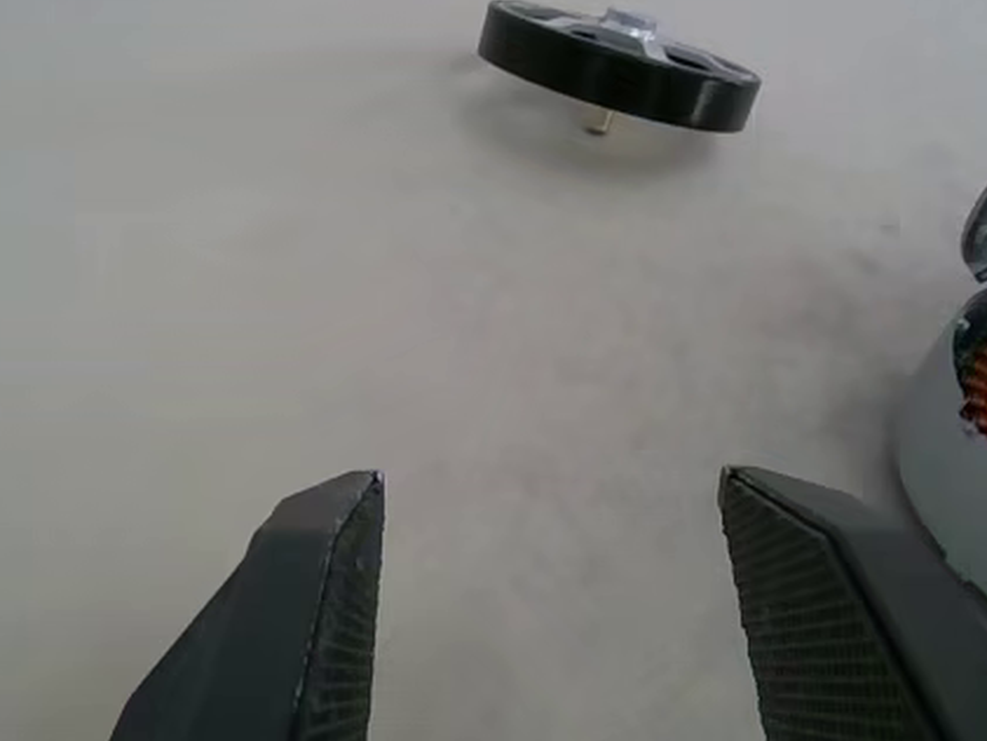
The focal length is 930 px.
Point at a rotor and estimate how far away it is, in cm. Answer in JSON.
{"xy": [620, 62], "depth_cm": 23.4}
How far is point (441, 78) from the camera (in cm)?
28.7
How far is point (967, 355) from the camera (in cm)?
19.2
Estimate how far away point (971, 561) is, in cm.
17.3
